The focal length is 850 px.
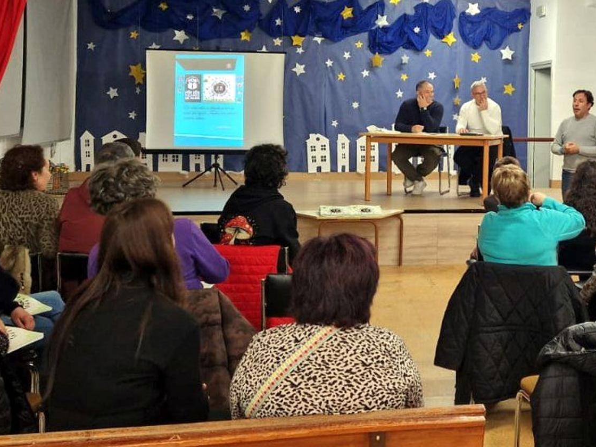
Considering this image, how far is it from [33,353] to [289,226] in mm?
1630

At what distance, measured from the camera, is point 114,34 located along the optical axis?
10404mm

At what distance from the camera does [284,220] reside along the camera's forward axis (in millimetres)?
4312

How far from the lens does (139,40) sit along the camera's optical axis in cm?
1043

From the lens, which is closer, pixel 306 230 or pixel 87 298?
pixel 87 298

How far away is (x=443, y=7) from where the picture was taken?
1089 cm

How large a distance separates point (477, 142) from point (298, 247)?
3.70 metres

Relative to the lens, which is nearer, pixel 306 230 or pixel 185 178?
pixel 306 230

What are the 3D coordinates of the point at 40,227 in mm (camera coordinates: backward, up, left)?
(-4216, -20, 1284)

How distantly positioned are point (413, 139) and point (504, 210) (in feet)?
13.6

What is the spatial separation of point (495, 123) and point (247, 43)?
3.62 m

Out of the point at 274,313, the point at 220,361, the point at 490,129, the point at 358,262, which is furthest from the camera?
the point at 490,129

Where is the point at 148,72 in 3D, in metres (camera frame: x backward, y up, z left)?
(-10.10, 1.80, 1.78)

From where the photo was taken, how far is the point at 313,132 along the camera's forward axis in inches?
430

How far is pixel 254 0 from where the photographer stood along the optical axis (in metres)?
10.6

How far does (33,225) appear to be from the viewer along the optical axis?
4212 mm

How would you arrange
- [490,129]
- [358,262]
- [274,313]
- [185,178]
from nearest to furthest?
[358,262] < [274,313] < [490,129] < [185,178]

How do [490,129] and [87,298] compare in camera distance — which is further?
[490,129]

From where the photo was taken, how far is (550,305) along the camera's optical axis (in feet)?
10.5

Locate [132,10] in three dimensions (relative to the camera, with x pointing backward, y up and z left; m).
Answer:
(-10.37, 2.60, 2.02)

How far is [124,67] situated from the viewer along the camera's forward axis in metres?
10.4

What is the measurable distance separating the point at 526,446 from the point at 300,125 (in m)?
7.91

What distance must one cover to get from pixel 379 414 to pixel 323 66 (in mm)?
9416
